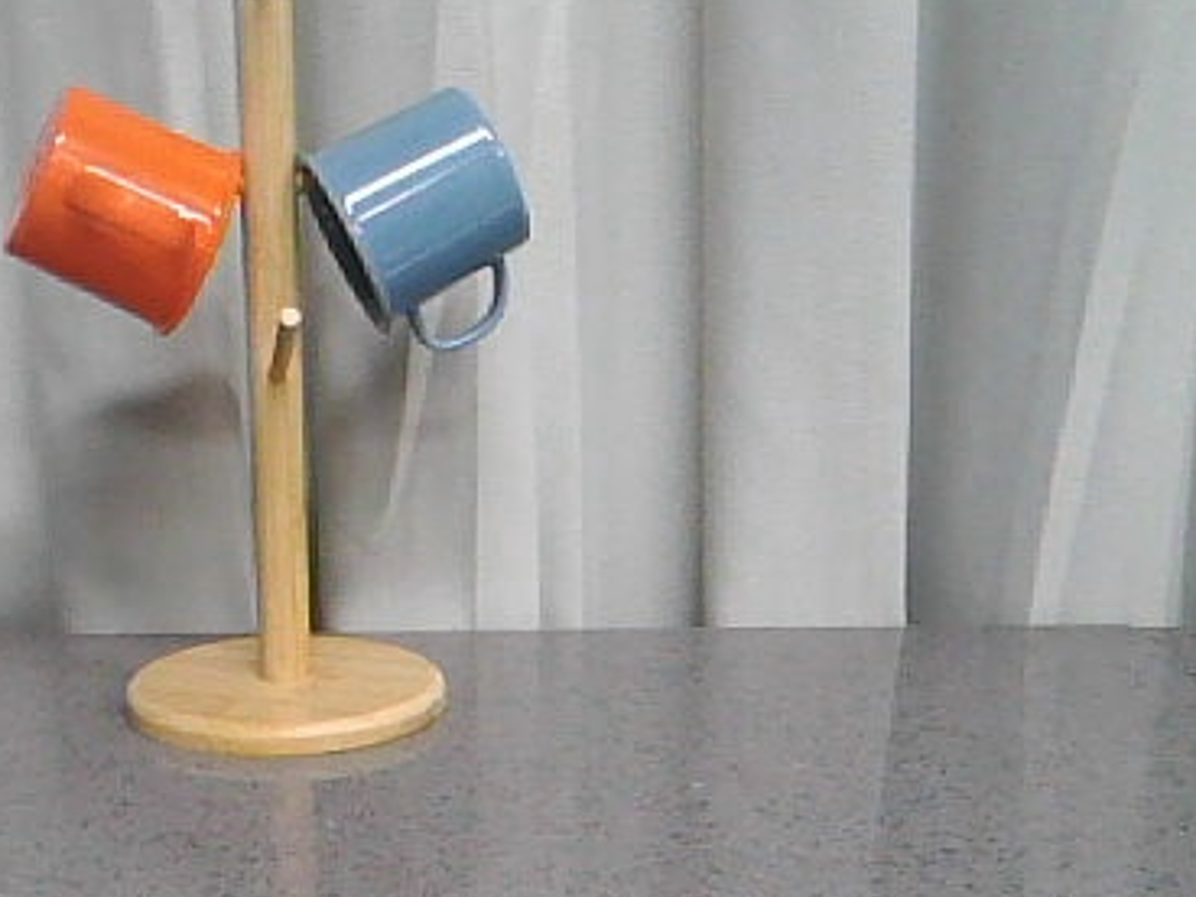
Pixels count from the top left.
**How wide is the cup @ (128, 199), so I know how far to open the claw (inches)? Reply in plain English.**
Probably around 2.9 inches.

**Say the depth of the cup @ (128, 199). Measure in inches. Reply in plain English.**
23.8 inches, roughly.

